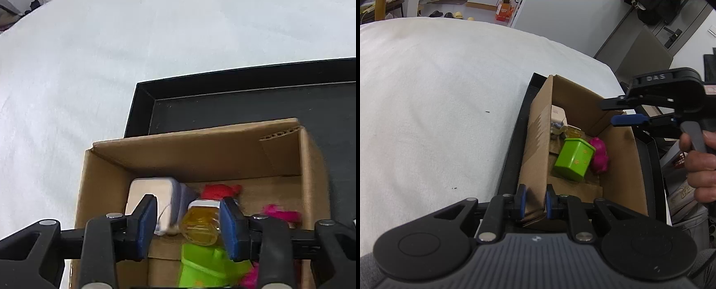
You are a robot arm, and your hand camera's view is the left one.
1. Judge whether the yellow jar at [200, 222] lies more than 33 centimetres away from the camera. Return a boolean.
False
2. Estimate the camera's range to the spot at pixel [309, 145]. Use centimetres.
It's about 15.1 centimetres away.
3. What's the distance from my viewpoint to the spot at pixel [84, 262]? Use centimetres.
Approximately 7.0 centimetres.
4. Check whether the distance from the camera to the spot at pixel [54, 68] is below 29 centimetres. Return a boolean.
False
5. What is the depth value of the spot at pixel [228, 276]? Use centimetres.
The camera is 18.1 centimetres from the spot at pixel [228, 276].
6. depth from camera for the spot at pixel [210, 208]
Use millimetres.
Depth: 210 millimetres.
